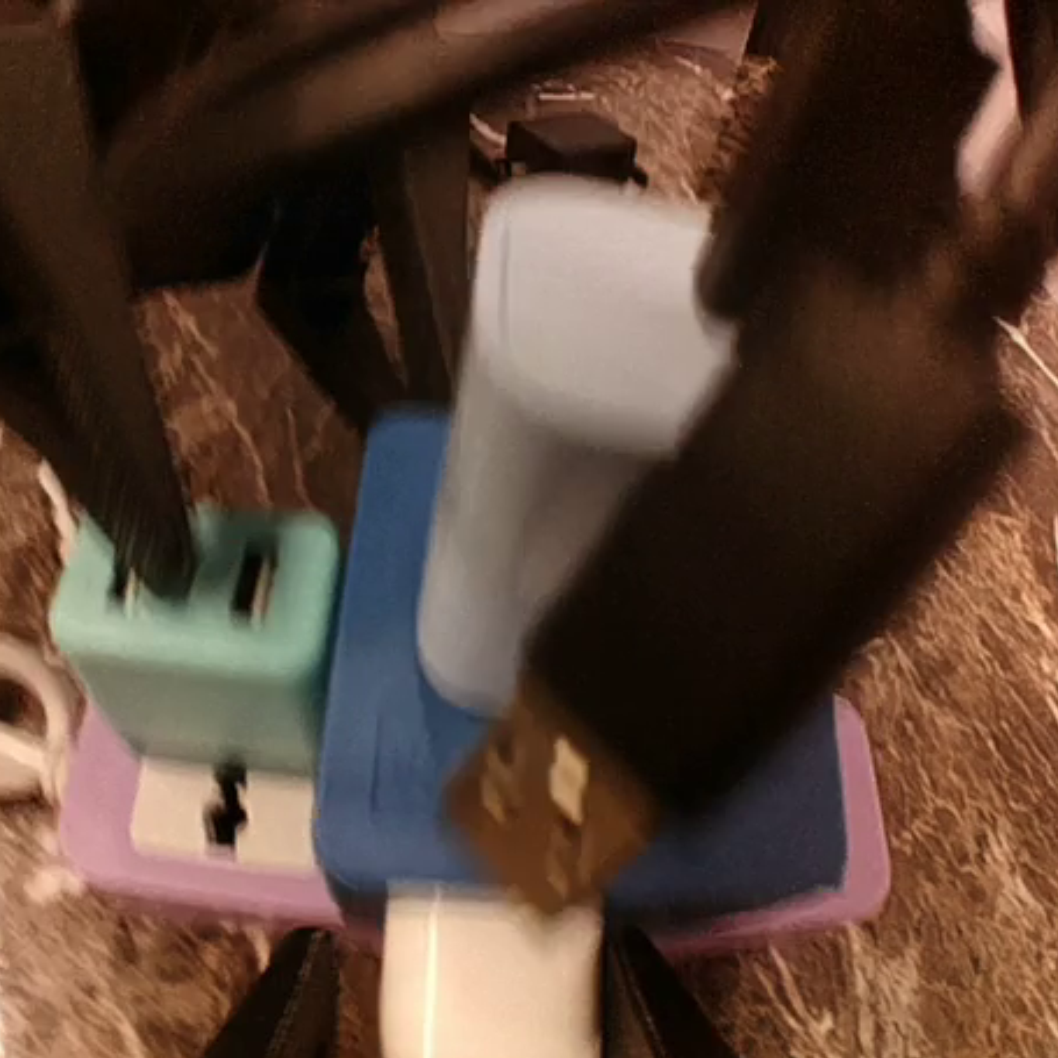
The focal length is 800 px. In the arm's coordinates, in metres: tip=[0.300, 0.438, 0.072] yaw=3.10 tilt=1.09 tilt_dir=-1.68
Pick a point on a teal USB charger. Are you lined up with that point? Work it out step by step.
Teal USB charger: at (212, 675)
Spot straight below the gripper: (469, 965)
Offset right in the image ≈ -0.035 m
Offset up in the image ≈ 0.033 m
Image right, in the arm's axes = (cos(yaw), sin(yaw)) = (cos(3.10), sin(3.10)) = (-0.999, 0.042)
Image up, in the arm's axes = (-sin(yaw), cos(yaw)) = (-0.042, -0.999)
Move = offset right × image right + offset up × image up = -0.035 × (-0.999, 0.042) + 0.033 × (-0.042, -0.999) = (0.034, -0.034) m
New position = tip + move = (0.300, 0.438) + (0.034, -0.034) = (0.334, 0.404) m
Length of the move = √(0.034² + (-0.034)²) = 0.048 m
Lined up (within 0.02 m)? 0.048 ≥ 0.02, so no
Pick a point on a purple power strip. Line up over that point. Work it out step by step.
Purple power strip: at (187, 884)
Spot straight below the gripper: (469, 965)
Offset right in the image ≈ -0.043 m
Offset up in the image ≈ 0.013 m
Image right, in the arm's axes = (cos(yaw), sin(yaw)) = (cos(3.10), sin(3.10)) = (-0.999, 0.042)
Image up, in the arm's axes = (-sin(yaw), cos(yaw)) = (-0.042, -0.999)
Move = offset right × image right + offset up × image up = -0.043 × (-0.999, 0.042) + 0.013 × (-0.042, -0.999) = (0.042, -0.015) m
New position = tip + move = (0.300, 0.438) + (0.042, -0.015) = (0.342, 0.423) m
Length of the move = √(0.042² + (-0.015)²) = 0.045 m
Already lined up (within 0.02 m)? 0.045 ≥ 0.02, so no
